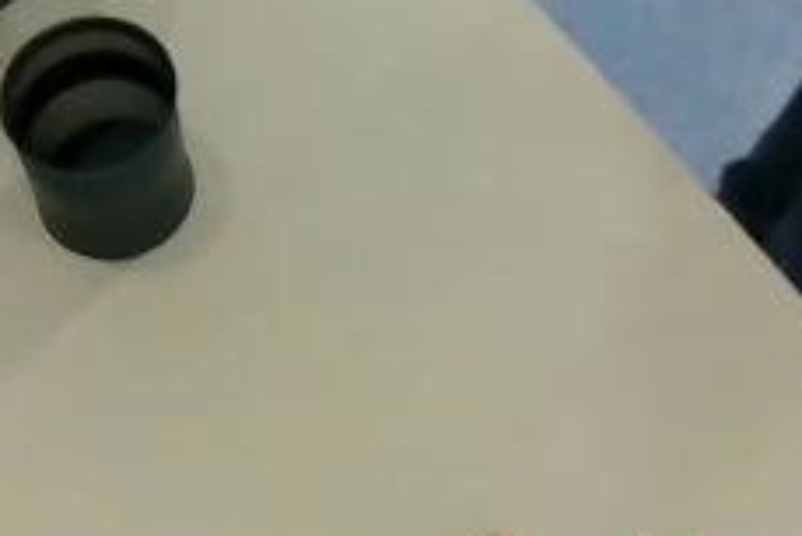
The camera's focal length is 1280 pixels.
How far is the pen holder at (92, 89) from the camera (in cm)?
63.5
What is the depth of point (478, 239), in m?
0.637
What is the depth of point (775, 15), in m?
1.795
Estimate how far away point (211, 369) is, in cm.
61.3
